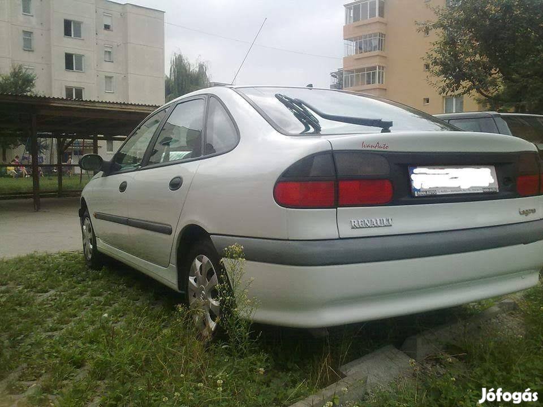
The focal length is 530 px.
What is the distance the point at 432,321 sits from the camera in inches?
132

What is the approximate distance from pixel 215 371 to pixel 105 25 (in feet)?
145

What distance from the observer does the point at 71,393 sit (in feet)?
8.14

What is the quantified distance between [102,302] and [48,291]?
32.3 inches

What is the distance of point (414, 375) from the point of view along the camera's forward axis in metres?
2.58

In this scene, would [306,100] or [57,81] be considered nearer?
[306,100]

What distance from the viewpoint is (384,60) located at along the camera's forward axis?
40.8 metres

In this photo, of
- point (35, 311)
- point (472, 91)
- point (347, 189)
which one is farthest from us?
point (472, 91)

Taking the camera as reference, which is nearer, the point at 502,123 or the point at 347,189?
the point at 347,189

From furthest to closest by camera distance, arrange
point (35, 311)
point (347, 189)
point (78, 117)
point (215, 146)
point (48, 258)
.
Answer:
point (78, 117), point (48, 258), point (35, 311), point (215, 146), point (347, 189)

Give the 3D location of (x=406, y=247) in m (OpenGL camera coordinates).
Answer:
(0.64, -0.21, -2.51)

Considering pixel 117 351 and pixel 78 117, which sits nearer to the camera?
pixel 117 351

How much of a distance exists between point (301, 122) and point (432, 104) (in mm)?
36289

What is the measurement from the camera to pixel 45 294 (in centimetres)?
461

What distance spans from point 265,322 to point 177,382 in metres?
0.50

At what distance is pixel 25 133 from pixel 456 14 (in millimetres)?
14608

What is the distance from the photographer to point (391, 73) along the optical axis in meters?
40.7

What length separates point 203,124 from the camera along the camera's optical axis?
353 centimetres

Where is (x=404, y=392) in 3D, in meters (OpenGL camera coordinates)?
(0.58, -0.82, -2.33)

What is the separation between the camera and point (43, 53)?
39.1m

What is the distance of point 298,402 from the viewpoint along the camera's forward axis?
2.28 meters

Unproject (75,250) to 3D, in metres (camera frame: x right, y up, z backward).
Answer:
(-2.65, -0.63, -7.21)

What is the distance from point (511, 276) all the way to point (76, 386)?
92.4 inches
